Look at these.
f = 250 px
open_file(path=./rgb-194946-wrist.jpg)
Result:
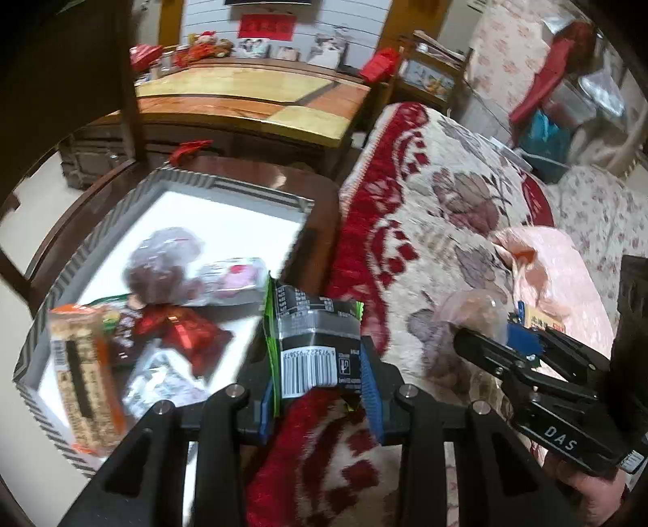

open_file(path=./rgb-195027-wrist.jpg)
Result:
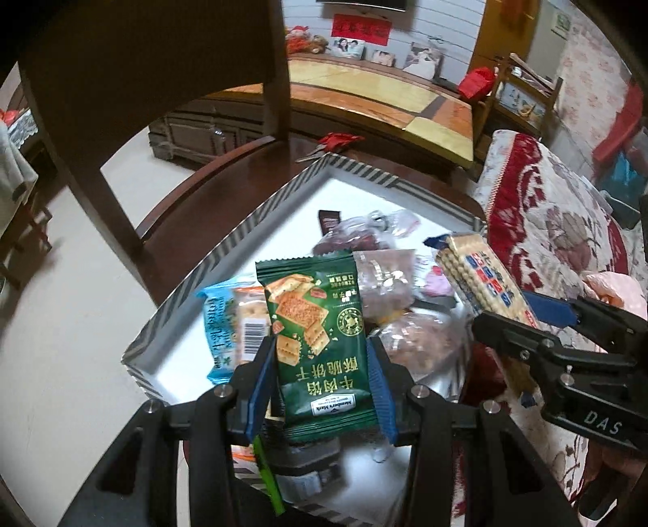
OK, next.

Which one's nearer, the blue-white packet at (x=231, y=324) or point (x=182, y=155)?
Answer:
The blue-white packet at (x=231, y=324).
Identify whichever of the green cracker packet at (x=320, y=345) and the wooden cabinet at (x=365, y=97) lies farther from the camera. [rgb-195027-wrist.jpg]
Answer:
The wooden cabinet.
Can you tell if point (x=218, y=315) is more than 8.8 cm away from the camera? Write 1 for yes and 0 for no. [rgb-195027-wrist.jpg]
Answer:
1
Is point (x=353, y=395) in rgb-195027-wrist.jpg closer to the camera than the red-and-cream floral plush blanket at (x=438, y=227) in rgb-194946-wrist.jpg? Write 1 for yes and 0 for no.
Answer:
1
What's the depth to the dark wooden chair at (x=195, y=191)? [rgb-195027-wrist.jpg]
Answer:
29.7 cm.
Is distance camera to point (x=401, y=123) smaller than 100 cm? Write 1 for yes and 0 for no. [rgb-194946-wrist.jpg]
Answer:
1
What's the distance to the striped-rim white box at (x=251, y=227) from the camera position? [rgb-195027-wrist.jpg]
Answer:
22.9 cm.
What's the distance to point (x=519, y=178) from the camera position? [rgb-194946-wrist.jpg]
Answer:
44.4 cm.
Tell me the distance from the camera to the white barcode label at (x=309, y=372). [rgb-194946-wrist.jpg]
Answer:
9.0 cm.
